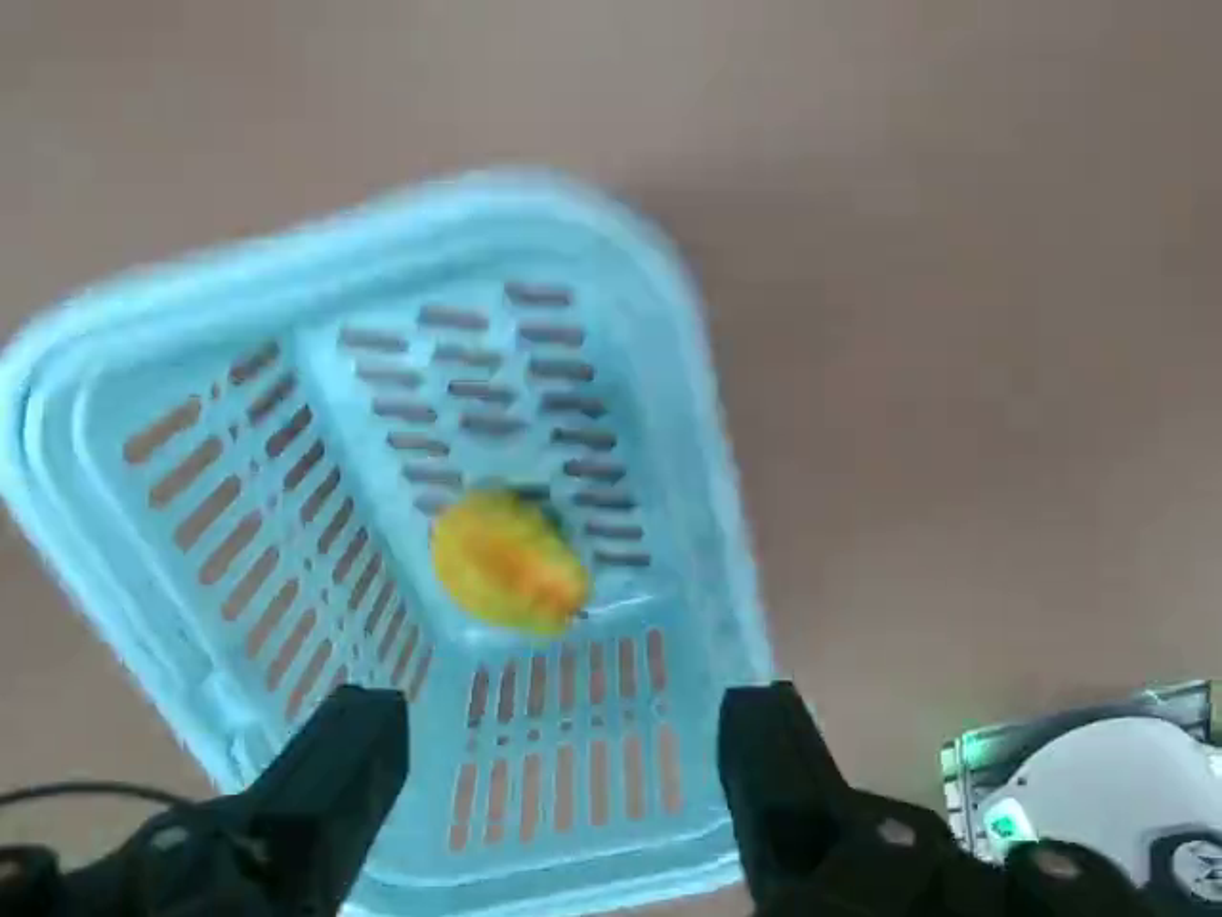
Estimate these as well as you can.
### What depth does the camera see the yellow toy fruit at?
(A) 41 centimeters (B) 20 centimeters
A

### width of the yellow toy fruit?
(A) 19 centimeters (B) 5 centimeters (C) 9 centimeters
C

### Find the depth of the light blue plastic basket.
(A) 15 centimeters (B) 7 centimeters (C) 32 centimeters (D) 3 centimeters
C

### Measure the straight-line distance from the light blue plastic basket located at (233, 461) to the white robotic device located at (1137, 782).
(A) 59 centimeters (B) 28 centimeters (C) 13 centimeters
A

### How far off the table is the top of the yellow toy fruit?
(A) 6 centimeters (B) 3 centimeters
A

